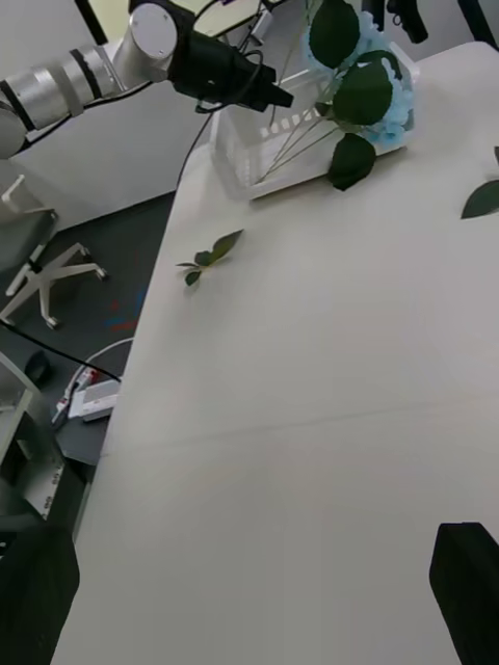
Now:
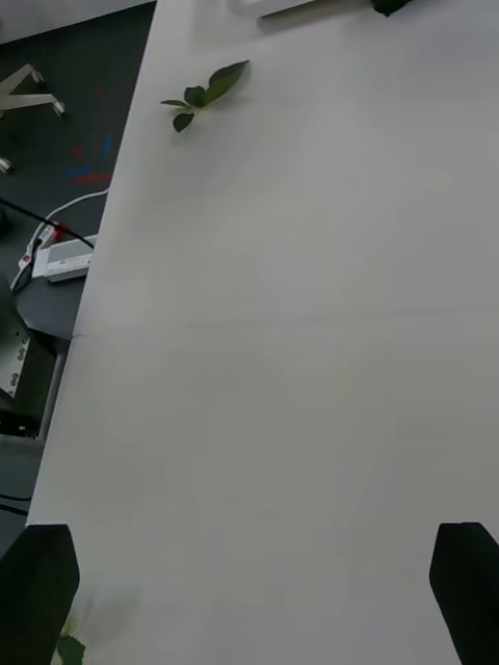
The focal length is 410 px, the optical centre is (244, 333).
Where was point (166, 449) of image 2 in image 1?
[178, 552]
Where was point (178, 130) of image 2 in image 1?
[189, 284]
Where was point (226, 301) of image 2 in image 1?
[229, 415]
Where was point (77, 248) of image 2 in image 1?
[110, 388]
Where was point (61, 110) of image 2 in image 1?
[102, 275]
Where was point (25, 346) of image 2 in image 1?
[59, 471]
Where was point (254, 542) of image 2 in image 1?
[258, 639]
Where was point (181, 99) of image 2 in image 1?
[192, 261]
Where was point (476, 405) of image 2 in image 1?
[447, 486]
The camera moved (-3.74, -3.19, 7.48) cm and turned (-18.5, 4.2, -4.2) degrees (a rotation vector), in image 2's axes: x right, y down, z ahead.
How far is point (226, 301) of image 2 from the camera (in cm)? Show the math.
In image 1: (229, 415)
Lens distortion: small
With the camera's turn undone = (229, 415) rotated by (18.5, -4.2, 4.2) degrees = (198, 279)
Disparity in x = 198 - 226 = -28 px
Pixels from centre = 198 - 244 = -46 px
Depth = (focal length * move right - pixels from centre * move ahead) / disparity = (410 * (-3.74) - (-46) * 7.48) / (-28) = (-1533.4 - (-344.08)) / (-28) = -1189.32 / (-28) = 42.5 cm
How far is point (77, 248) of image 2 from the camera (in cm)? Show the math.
In image 1: (110, 388)
Lens distortion: small
With the camera's turn undone = (110, 388) rotated by (18.5, -4.2, 4.2) degrees = (75, 242)
Disparity in y = 242 - 248 = -6 px, too small to triangulate
Depth by eye ≈ 149.2 cm
